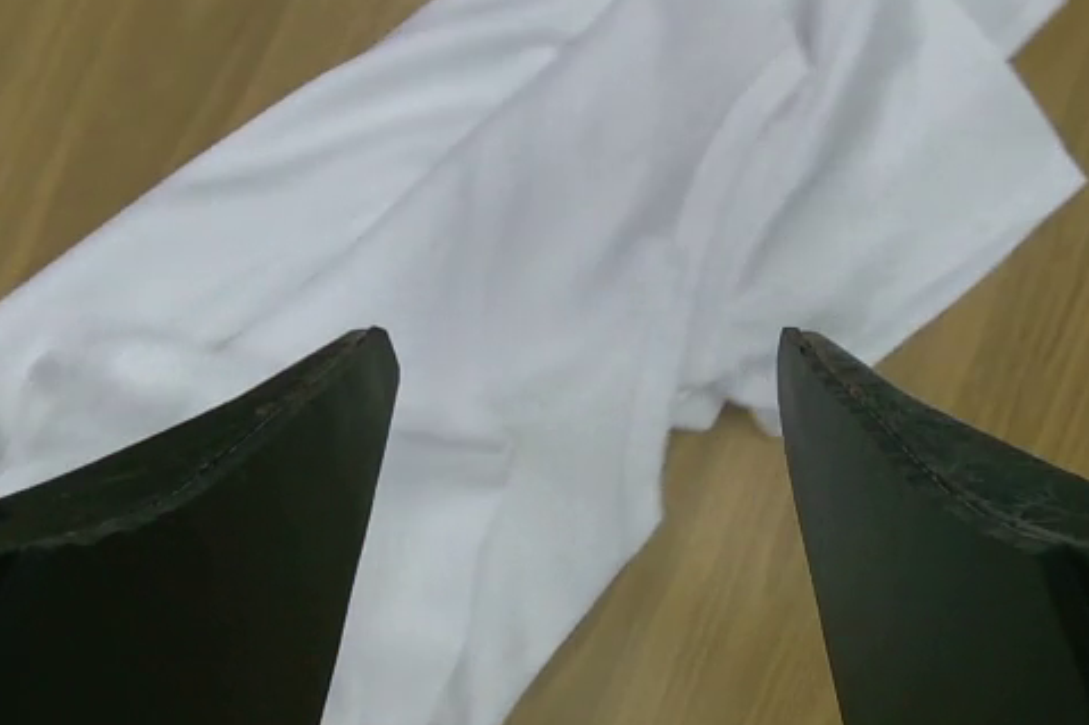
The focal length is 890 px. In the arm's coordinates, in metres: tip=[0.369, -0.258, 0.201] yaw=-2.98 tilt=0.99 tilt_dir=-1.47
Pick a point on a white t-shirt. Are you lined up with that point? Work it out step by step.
White t-shirt: pixel (635, 214)
Where the gripper would land if lowered vertically: (564, 339)
Gap right in the picture ≈ 0.024 m
Gap up in the picture ≈ 0.043 m
Picture right, in the arm's axes = (cos(yaw), sin(yaw)) = (cos(-2.98), sin(-2.98)) = (-0.987, -0.161)
Picture up, in the arm's axes = (-sin(yaw), cos(yaw)) = (0.161, -0.987)
Move = gap right * picture right + gap up * picture up = 0.024 * (-0.987, -0.161) + 0.043 * (0.161, -0.987) = (-0.017, -0.046) m
Target = tip + move = (0.369, -0.258) + (-0.017, -0.046) = (0.352, -0.304) m
Distance to move = sqrt((-0.017)^2 + (-0.046)^2) = 0.049 m
Lined up (within 0.02 m)? 0.049 >= 0.02, so no
